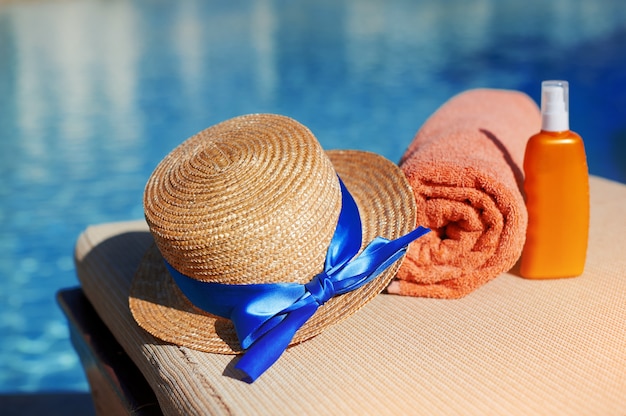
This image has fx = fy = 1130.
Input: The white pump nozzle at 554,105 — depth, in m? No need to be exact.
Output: roughly 1.12 m
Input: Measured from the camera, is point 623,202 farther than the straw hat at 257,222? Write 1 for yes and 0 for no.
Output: 1
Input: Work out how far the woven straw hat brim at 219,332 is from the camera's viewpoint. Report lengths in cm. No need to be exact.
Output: roughly 110 cm
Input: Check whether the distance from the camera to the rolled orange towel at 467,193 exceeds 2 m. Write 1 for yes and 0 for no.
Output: 0
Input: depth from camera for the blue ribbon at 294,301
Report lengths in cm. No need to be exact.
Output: roughly 108 cm
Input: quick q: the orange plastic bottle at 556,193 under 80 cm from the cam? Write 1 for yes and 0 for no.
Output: 0
